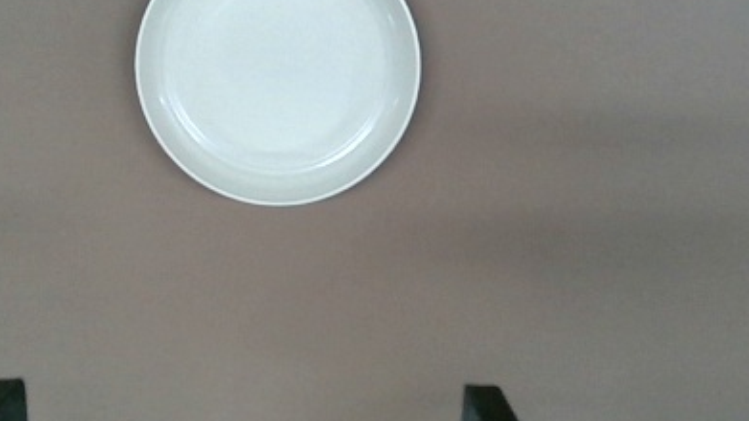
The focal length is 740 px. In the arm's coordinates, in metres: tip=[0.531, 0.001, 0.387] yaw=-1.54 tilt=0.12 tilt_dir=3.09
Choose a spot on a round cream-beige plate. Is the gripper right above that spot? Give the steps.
Round cream-beige plate: pixel (276, 64)
Spot straight below the gripper: (284, 91)
Offset right in the image ≈ -0.005 m
Offset up in the image ≈ 0.020 m
Image right, in the arm's axes = (cos(yaw), sin(yaw)) = (cos(-1.54), sin(-1.54)) = (0.031, -1.000)
Image up, in the arm's axes = (-sin(yaw), cos(yaw)) = (1.000, 0.031)
Move = offset right × image right + offset up × image up = -0.005 × (0.031, -1.000) + 0.020 × (1.000, 0.031) = (0.020, 0.006) m
Goal = tip + move = (0.531, 0.001) + (0.020, 0.006) = (0.551, 0.007) m
Length of the move = √(0.020² + 0.006²) = 0.021 m
Lined up (within 0.02 m)? 0.021 ≥ 0.02, so no
